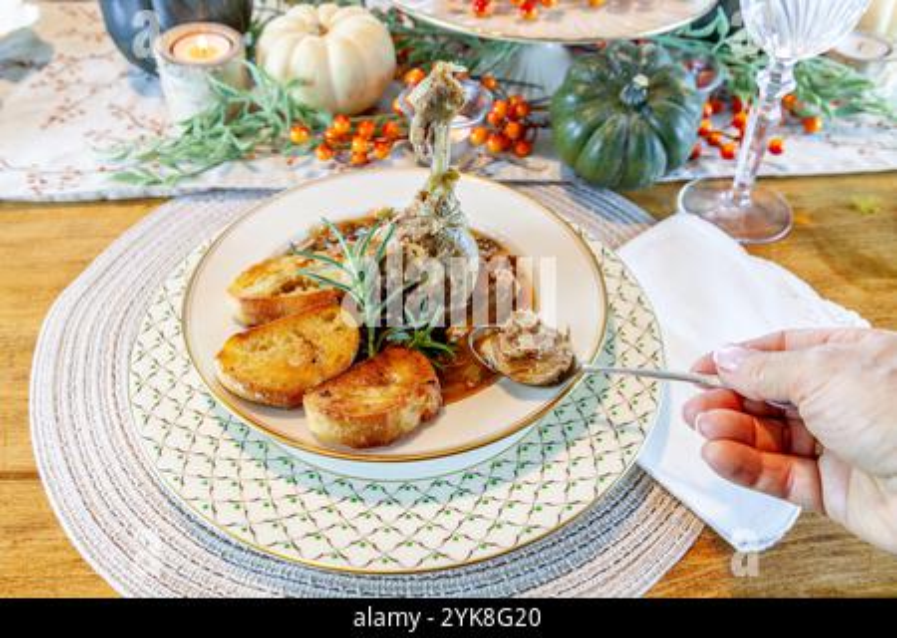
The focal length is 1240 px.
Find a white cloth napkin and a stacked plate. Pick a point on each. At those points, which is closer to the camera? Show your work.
White cloth napkin: at (708, 321), depth ≈ 73.3 cm
Stacked plate: at (425, 473), depth ≈ 63.0 cm
Compare the depths: 63.0 < 73.3
Closer: stacked plate
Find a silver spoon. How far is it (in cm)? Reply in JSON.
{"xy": [618, 369], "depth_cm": 63.4}
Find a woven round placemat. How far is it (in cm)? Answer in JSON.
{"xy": [210, 557], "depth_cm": 62.0}
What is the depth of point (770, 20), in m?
0.750
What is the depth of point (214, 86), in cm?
87.4
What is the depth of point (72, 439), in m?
0.672
